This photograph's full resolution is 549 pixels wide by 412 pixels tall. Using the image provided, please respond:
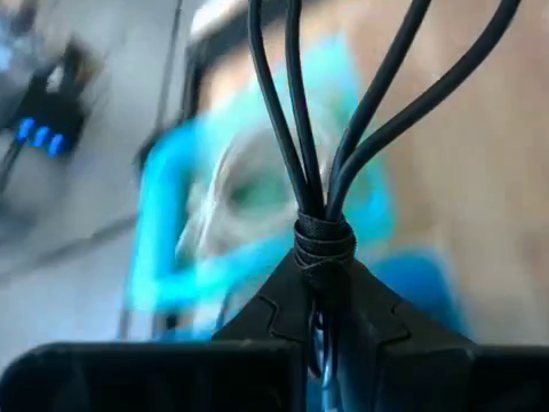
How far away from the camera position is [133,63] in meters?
3.41

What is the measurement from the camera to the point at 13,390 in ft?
0.12

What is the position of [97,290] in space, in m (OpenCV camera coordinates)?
(-0.977, 0.466, 2.074)

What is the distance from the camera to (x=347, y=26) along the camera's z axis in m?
0.46

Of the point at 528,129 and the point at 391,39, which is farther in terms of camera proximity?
the point at 391,39

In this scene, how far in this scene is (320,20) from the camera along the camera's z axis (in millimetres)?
501

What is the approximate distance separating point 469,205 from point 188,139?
0.32m

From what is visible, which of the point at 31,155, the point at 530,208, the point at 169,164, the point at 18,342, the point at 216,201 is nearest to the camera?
the point at 530,208

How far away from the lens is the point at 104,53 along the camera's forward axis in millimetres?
3916

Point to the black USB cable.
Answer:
(321, 245)

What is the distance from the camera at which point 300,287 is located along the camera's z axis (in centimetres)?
8.0

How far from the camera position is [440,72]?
344 millimetres

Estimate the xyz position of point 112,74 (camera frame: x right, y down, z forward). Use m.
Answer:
(-1.537, -1.247, 3.574)

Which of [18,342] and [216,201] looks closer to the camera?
[216,201]

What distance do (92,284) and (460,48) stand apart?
2257mm

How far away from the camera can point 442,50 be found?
0.35 metres

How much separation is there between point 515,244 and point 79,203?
2953 millimetres

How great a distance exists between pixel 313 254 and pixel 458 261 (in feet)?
0.71
